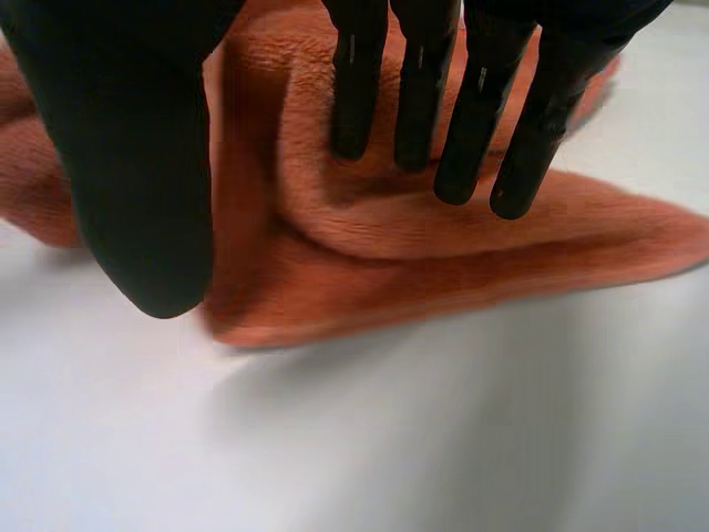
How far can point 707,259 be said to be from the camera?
19.1cm

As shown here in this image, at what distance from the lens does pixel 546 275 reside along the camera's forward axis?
189 mm
